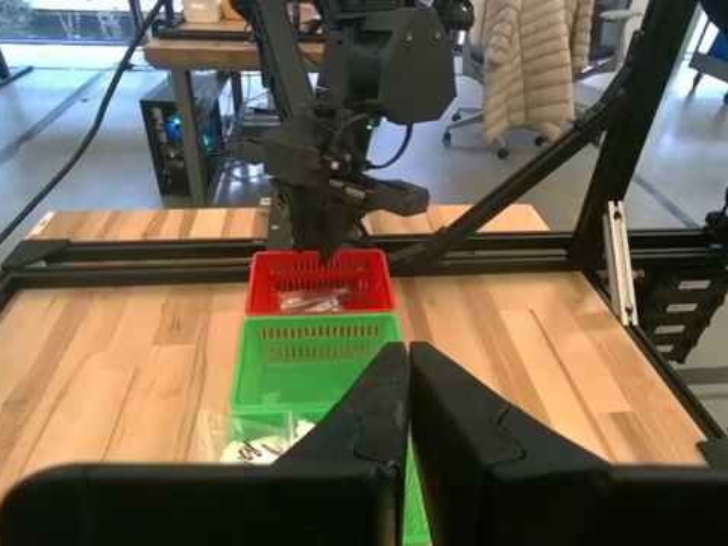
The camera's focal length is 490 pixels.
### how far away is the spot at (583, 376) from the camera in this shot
51.2 cm.

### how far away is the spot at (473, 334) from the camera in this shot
55.9 cm.

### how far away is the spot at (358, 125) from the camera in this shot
40.1 cm.

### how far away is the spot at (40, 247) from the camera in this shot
62.8 cm.

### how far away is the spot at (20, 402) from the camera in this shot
46.1 cm.

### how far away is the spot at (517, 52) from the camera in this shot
272.9 cm.

